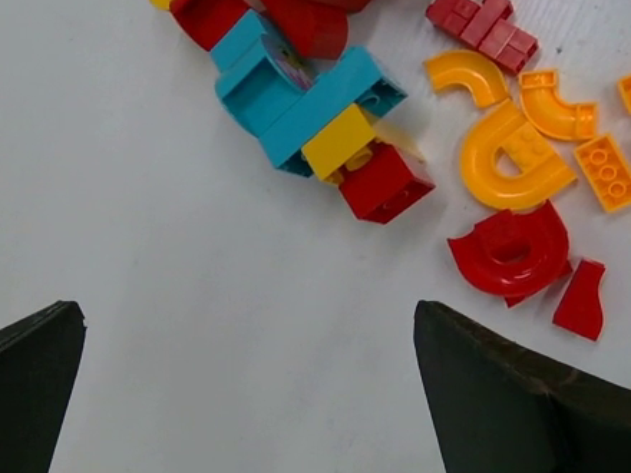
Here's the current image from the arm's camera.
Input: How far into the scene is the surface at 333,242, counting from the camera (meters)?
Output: 0.317
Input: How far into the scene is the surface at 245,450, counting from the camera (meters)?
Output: 0.350
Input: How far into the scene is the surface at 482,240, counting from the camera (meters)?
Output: 0.265
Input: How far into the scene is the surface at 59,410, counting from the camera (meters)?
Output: 0.131
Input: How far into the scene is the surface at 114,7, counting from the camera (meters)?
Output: 0.369
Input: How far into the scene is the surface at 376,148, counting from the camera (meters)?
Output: 0.254
